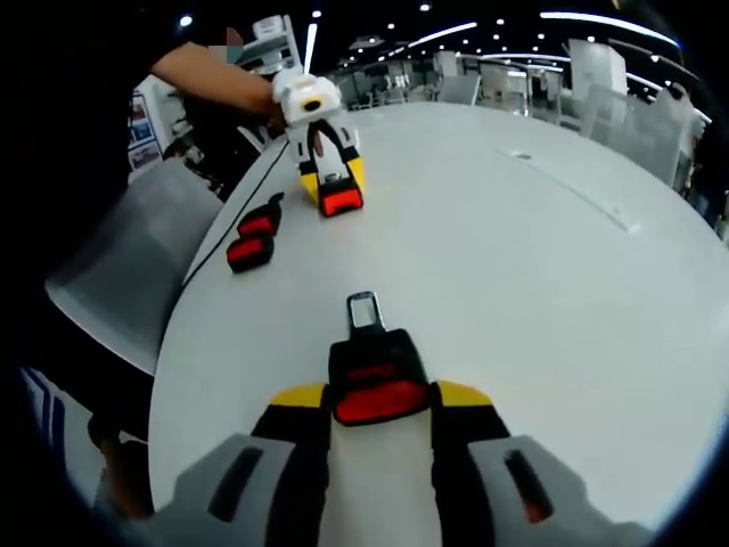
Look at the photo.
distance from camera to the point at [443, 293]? 6.7 in.
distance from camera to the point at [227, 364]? 6.2 in.
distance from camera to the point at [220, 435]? 4.5 in.
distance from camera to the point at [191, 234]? 13.5 in.
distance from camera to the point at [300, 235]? 10.6 in.
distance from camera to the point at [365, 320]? 5.9 in.
